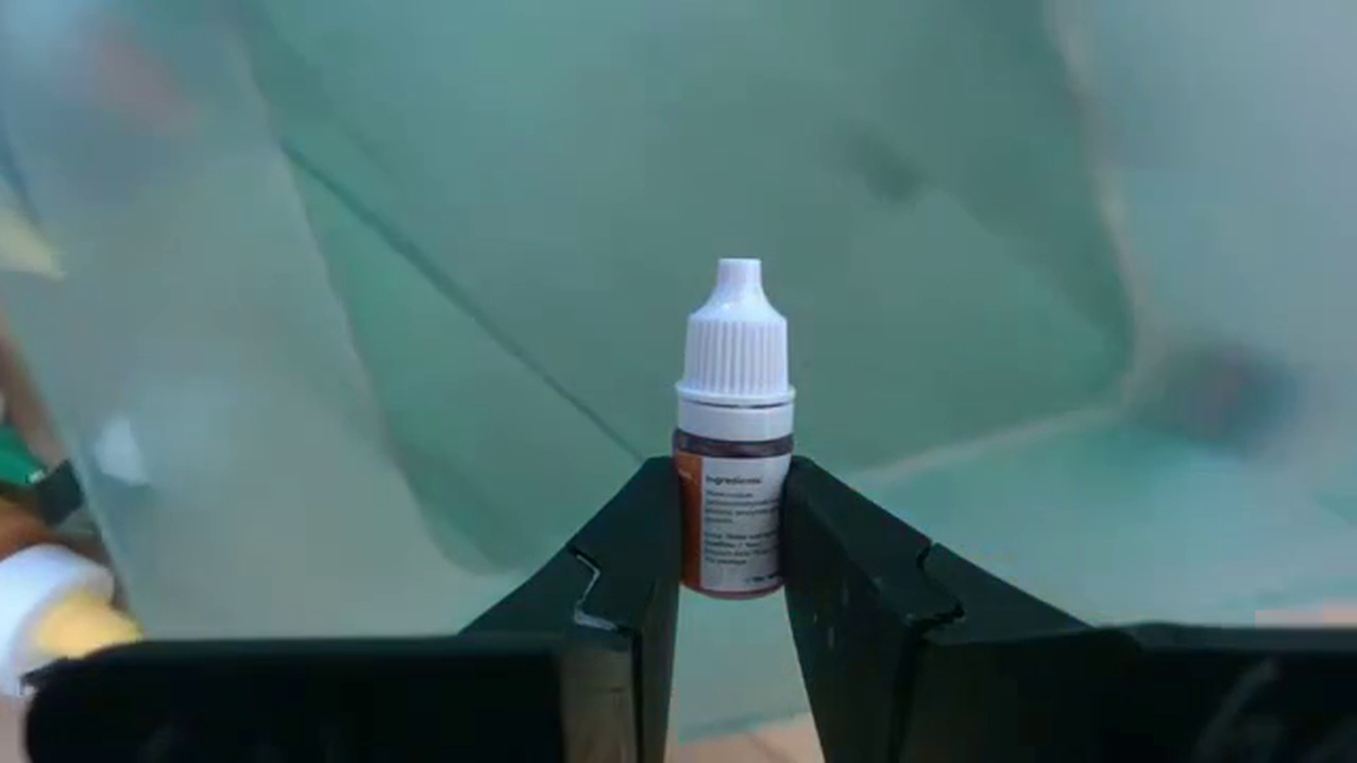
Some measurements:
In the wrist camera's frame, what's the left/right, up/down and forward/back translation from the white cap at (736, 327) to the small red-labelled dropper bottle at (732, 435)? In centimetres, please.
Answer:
0.1 cm to the left, 1.5 cm down, 0.1 cm back
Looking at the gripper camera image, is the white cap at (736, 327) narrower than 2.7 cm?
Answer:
Yes
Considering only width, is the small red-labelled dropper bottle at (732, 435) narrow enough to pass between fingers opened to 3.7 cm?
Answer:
Yes
